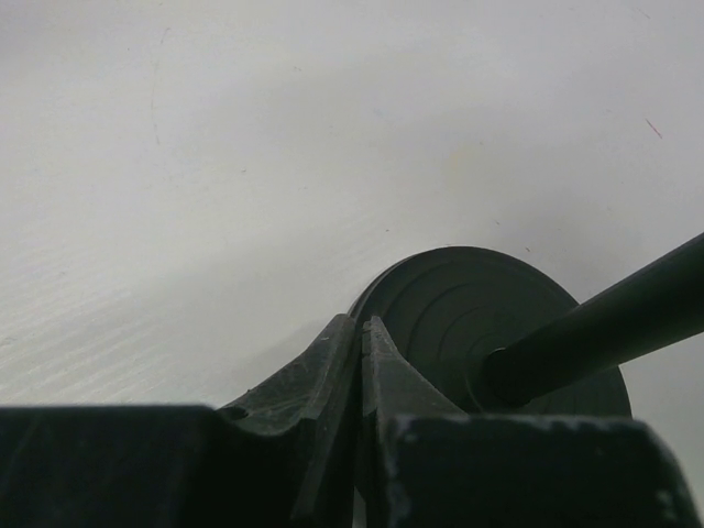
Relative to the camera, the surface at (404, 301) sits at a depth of 17.2 centimetres.
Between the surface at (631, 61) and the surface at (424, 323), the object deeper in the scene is the surface at (631, 61).
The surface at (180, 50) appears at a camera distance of 21.7 centimetres.
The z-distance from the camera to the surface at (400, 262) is 18.5 centimetres.
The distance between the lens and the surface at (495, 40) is 29.3 centimetres.
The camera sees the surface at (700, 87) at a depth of 34.1 centimetres.
